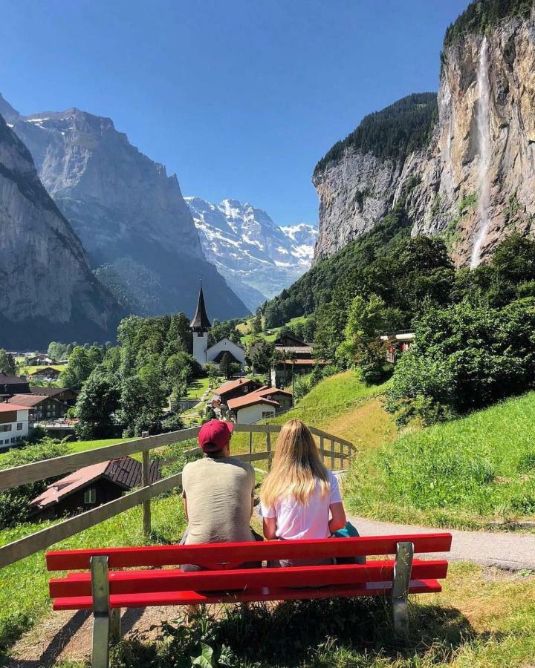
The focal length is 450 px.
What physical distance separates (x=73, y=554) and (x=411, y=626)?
8.34 feet

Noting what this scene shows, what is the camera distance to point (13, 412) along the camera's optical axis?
219 ft

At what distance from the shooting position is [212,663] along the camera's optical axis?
9.43 feet

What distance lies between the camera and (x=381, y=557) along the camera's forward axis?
18.8 ft

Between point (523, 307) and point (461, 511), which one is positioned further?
point (523, 307)

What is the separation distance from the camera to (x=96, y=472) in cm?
2584

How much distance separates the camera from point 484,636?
3.27 metres

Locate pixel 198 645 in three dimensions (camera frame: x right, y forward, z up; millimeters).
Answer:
(-461, 3004, -2069)

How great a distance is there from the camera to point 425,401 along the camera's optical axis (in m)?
17.8

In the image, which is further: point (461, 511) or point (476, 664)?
point (461, 511)

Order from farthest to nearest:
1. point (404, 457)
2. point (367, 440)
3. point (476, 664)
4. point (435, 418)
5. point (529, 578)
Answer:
point (367, 440) → point (435, 418) → point (404, 457) → point (529, 578) → point (476, 664)

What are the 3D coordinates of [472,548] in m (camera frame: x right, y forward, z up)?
(2.44, 5.39, -2.55)

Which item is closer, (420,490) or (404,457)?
(420,490)

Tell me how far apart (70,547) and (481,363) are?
1610 cm

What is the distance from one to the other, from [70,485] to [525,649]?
26.1 meters

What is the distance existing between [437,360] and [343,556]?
16697mm

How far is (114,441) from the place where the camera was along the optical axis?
184 feet

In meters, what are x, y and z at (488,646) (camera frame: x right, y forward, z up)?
(1.52, 3.12, -2.15)

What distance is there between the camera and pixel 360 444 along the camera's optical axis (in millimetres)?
22844

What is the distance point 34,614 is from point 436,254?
64.1 metres

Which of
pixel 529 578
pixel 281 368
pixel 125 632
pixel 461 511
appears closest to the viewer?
pixel 125 632

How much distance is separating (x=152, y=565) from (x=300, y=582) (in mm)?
1017

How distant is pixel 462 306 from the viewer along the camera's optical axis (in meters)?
21.3
